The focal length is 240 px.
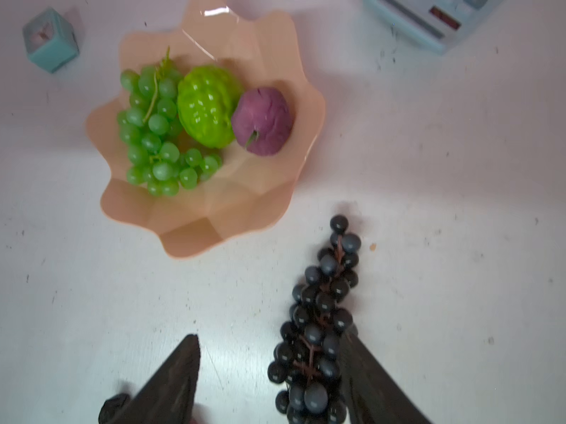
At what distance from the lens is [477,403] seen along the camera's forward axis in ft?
0.742

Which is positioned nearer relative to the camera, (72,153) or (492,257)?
(492,257)

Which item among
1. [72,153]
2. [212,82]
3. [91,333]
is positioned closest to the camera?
[212,82]

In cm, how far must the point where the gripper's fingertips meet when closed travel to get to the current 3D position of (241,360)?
20.4

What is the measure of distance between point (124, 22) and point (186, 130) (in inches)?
9.57

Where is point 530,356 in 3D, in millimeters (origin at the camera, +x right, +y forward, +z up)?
(219, 224, -120)

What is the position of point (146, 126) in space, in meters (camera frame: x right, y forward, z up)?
(-0.138, 0.233, 0.081)

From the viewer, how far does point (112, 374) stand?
0.941ft

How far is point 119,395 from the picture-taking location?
276 millimetres

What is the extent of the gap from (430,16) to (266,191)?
0.229m

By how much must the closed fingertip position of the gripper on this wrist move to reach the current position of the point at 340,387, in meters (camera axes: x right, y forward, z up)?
(0.054, 0.109, -0.088)

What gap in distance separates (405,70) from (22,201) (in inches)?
21.51

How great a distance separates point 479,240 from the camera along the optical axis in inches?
9.42

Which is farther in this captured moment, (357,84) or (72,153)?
(72,153)

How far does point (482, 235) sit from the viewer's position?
239 mm

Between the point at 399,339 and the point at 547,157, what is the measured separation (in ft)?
0.701

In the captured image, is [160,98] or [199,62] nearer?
[160,98]

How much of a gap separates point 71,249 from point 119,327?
125 mm

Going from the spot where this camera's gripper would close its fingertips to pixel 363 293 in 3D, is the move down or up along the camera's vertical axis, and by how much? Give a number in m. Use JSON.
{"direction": "down", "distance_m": 0.029}

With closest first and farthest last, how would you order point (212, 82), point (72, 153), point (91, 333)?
point (212, 82)
point (91, 333)
point (72, 153)

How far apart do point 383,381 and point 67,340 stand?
40.8cm

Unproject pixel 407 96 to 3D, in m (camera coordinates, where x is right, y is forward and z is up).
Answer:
(0.134, 0.264, 0.117)

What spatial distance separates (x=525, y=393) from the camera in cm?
22.2

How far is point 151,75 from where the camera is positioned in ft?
0.753

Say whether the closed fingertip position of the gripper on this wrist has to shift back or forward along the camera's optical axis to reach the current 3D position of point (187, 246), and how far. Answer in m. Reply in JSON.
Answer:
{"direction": "forward", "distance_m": 0.133}

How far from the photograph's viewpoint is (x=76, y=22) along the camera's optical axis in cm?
35.5

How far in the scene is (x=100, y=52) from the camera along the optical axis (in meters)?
0.341
